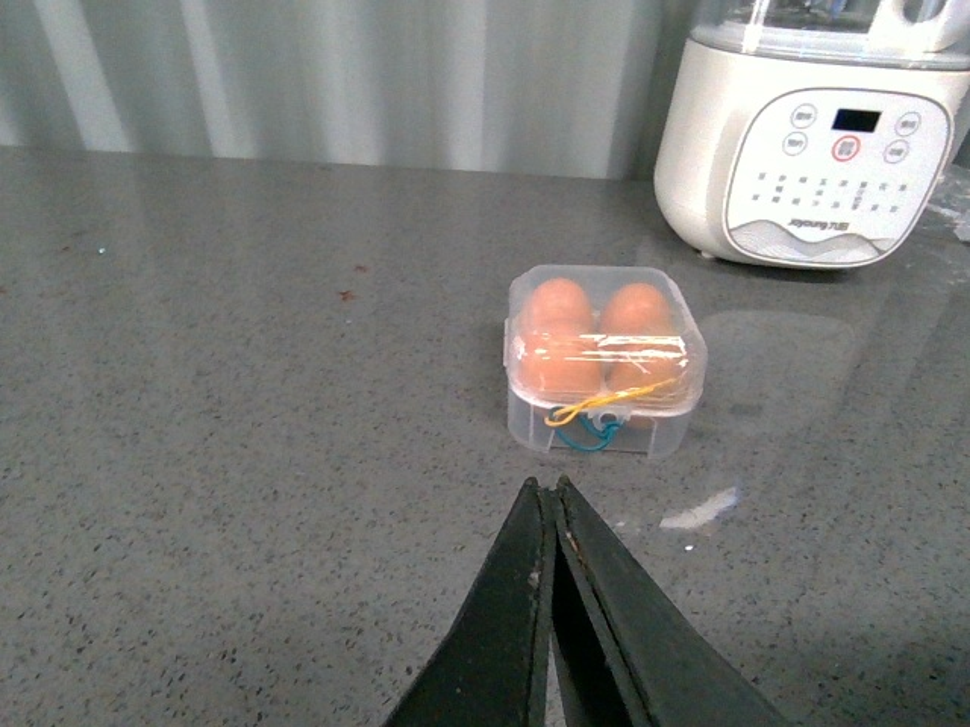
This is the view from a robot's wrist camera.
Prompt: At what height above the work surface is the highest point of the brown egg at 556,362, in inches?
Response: 2.3

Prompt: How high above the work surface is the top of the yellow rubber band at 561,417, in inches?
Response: 1.7

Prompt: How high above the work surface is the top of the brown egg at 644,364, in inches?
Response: 2.4

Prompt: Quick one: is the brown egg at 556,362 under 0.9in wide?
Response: No

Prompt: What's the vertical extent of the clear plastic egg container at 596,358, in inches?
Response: 2.6

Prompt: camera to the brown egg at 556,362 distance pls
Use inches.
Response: 11.5

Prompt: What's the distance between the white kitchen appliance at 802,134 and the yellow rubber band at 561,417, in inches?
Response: 12.0

